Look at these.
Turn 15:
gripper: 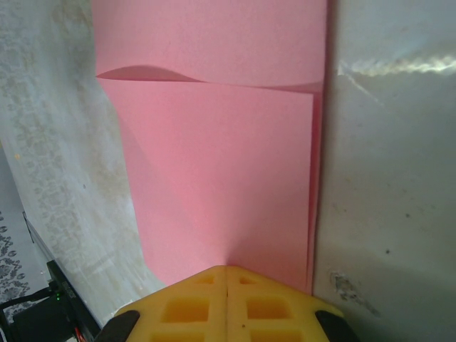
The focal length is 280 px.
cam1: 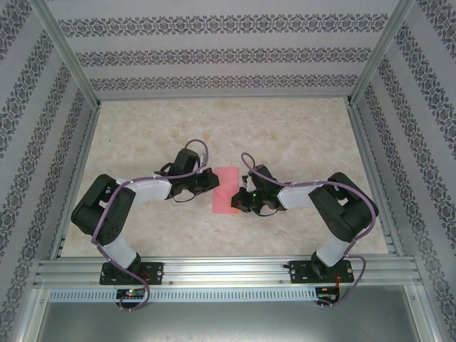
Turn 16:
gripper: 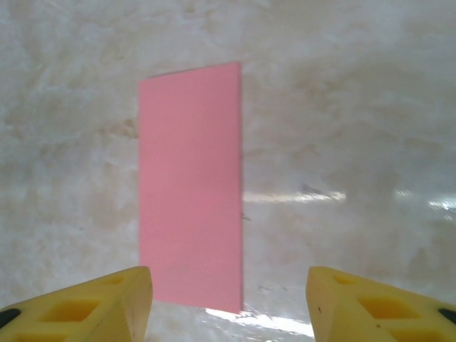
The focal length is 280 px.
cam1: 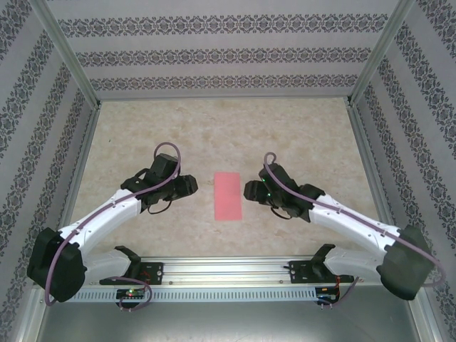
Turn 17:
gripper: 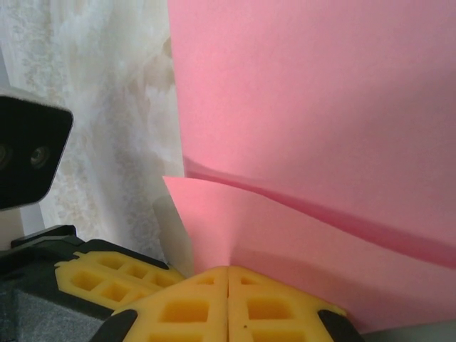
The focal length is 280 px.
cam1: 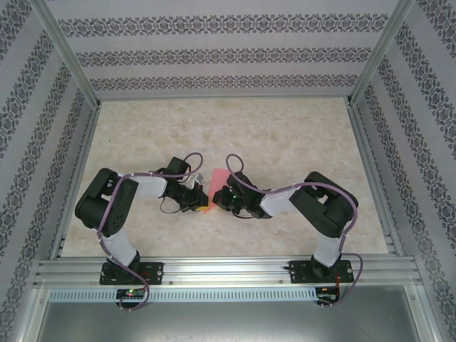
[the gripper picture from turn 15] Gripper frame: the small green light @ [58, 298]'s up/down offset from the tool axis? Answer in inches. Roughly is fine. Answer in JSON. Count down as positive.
{"down_in": 9}
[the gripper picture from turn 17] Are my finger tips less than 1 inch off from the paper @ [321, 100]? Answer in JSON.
{"estimate": false}
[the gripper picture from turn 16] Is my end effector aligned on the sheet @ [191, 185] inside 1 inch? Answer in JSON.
{"estimate": false}
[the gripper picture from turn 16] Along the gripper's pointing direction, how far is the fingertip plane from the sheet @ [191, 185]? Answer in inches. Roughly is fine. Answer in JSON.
{"estimate_in": 5}
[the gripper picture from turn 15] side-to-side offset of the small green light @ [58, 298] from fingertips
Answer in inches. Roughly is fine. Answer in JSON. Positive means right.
{"right_in": -9}
